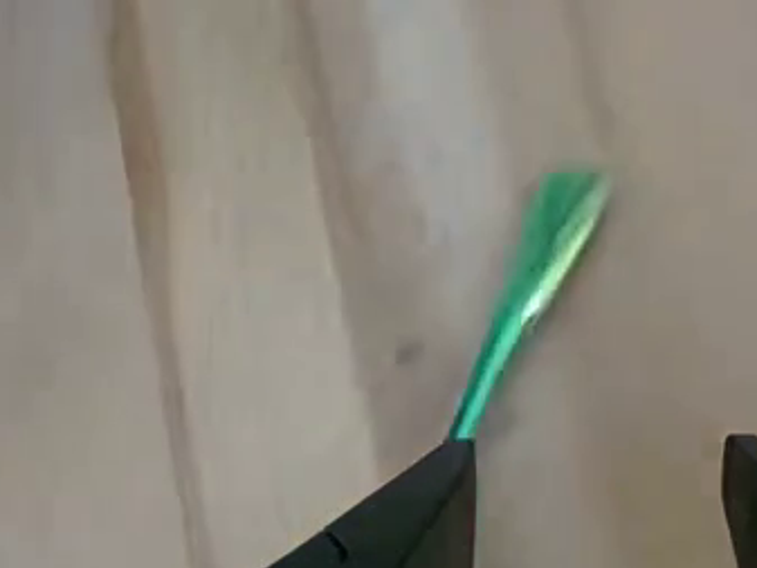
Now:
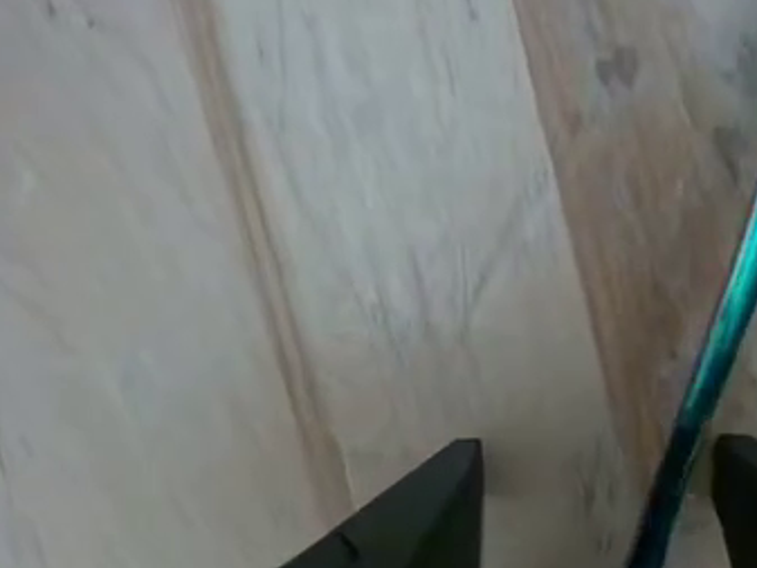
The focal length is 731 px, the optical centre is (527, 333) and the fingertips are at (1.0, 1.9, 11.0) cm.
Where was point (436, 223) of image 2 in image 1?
[295, 453]
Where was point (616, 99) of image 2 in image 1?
[406, 376]
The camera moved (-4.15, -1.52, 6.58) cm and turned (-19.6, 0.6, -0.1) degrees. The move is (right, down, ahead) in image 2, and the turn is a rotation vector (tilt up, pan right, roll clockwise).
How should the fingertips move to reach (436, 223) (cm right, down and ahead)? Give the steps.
In image 1: (295, 453)
Lens distortion: small
Corrected for the turn = (295, 453) rotated by (19.6, -0.6, 0.1) degrees = (286, 200)
Parallax in x = 286 − 436 = -150 px
Pixels from centre = 286 − 527 = -241 px
Depth = (focal length × move right − pixels from centre × move ahead) ÷ parallax = (731 × (-4.15) − (-241) × 6.58) ÷ (-150) = (-3033.65 − (-1585.78)) ÷ (-150) = -1447.87 ÷ (-150) = 9.7 cm
Right of the camera = (x − centre x) × depth ÷ focal length = (436 − 527) × 9.7 ÷ 731 = -1.2 cm
Down from the camera = (y − centre y) × depth ÷ focal length = (223 − 333) × 9.7 ÷ 731 = -1.5 cm
Offset = (right, down, depth) − fingertips = (-1.2, -1.5, 9.7) − (1.0, 1.9, 11.0) = (-2.2, -3.4, -1.3) cm
Would closing now pinch that exact spot? no
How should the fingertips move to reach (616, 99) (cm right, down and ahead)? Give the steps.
In image 1: (406, 376)
Lens distortion: small
Corrected for the turn = (406, 376) rotated by (19.6, -0.6, 0.1) degrees = (393, 120)
Parallax in x = 393 − 616 = -223 px
Pixels from centre = 393 − 527 = -134 px
Depth = (focal length × move right − pixels from centre × move ahead) ÷ parallax = (731 × (-4.15) − (-134) × 6.58) ÷ (-223) = (-3033.65 − (-881.72)) ÷ (-223) = -2151.93 ÷ (-223) = 9.6 cm
Right of the camera = (x − centre x) × depth ÷ focal length = (616 − 527) × 9.6 ÷ 731 = 1.2 cm
Down from the camera = (y − centre y) × depth ÷ focal length = (99 − 333) × 9.6 ÷ 731 = -3.1 cm
Offset = (right, down, depth) − fingertips = (1.2, -3.1, 9.6) − (1.0, 1.9, 11.0) = (0.2, -5.0, -1.4) cm
Would closing now pinch that exact spot? no
